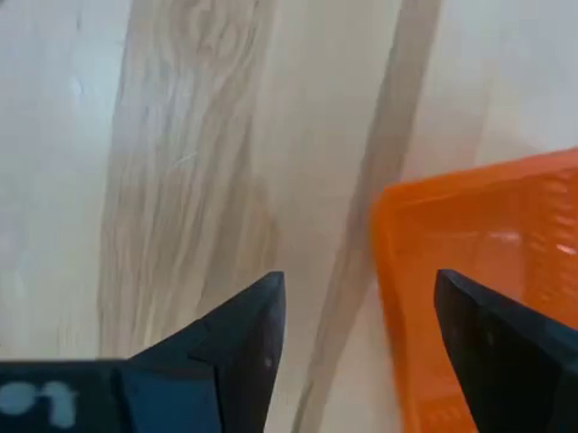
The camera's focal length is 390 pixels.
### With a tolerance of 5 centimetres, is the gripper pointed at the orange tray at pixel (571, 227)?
No

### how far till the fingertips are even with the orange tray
6.2 centimetres

